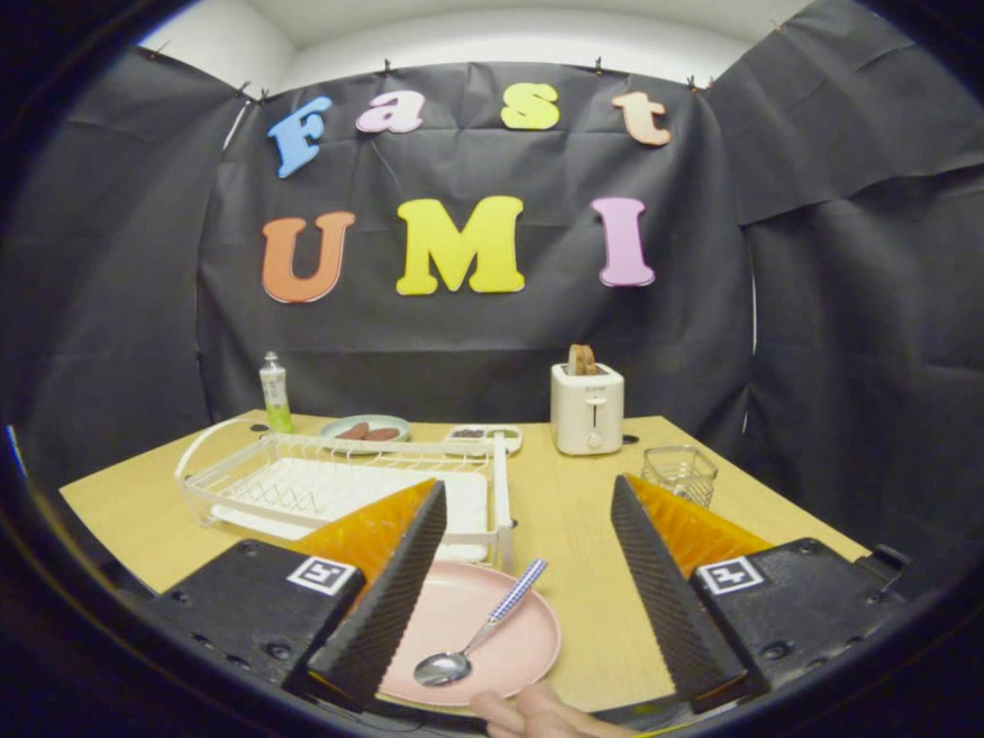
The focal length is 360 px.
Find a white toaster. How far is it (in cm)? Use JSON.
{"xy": [585, 397], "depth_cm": 61.8}
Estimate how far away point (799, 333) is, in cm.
76.6
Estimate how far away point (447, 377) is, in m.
0.90
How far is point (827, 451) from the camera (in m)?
0.62
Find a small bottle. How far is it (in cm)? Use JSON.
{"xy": [271, 374], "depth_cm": 58.8}
